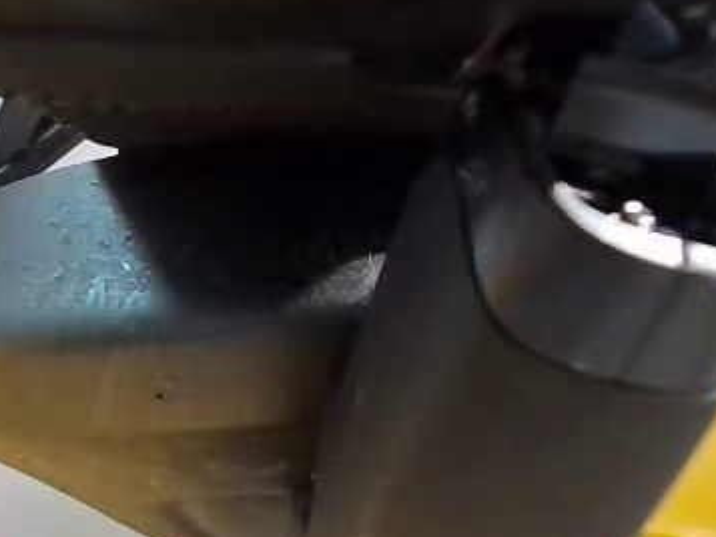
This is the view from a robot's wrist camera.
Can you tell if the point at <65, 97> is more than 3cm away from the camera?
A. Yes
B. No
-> A
